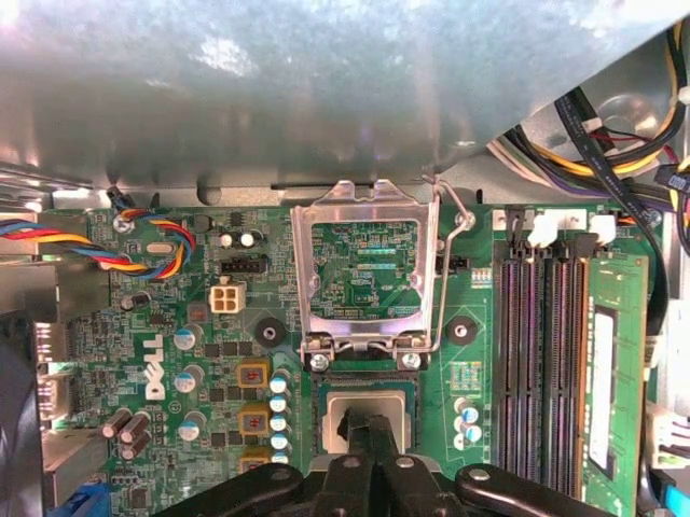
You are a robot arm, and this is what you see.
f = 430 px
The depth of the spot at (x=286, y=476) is 10 cm.
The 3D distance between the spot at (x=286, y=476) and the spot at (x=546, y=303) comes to 12 cm.
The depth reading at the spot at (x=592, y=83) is 18 cm.
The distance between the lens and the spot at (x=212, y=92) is 6 cm.
